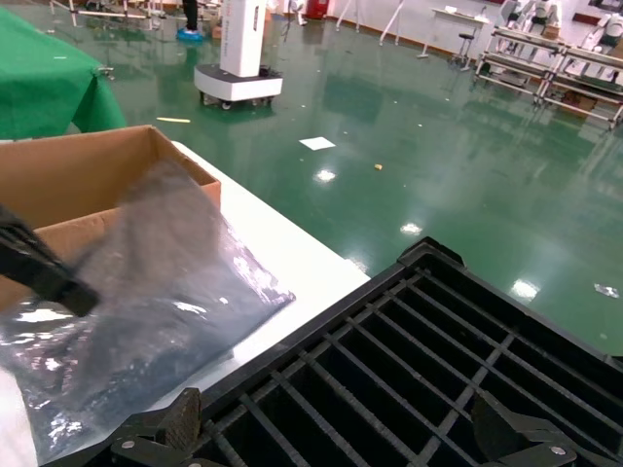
* **container (x, y):** (x=438, y=341)
* **the spot at (x=343, y=95) distance to camera:** 4.20 meters.
* **depth of the spot at (x=515, y=249):** 2.34 meters.
